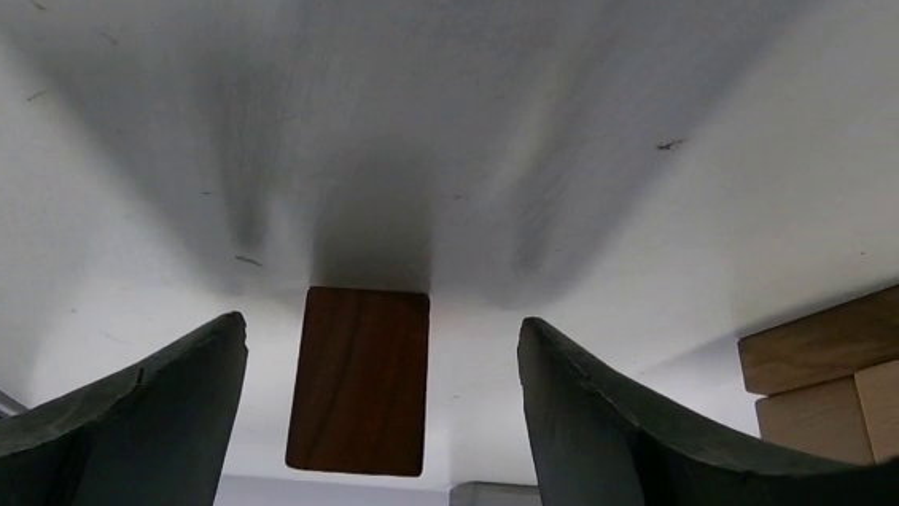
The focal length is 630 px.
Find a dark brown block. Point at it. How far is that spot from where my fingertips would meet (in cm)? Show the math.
Where the fingertips would meet: pixel (380, 326), depth ≈ 14.9 cm
Dark brown block: pixel (363, 358), depth ≈ 14.3 cm
Forward = object depth - fingertip depth = 14.3 - 14.9 = -0.6 cm
Right of the fingertips ≈ -0.4 cm
Down from the fingertips ≈ 0.7 cm
Distance = sqrt(forward^2 + right^2 + down^2) = sqrt((-0.6)^2 + (-0.4)^2 + 0.7^2) = 1.0 cm
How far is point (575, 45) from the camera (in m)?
0.07
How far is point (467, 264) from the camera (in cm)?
13.5
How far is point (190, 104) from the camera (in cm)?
8.9
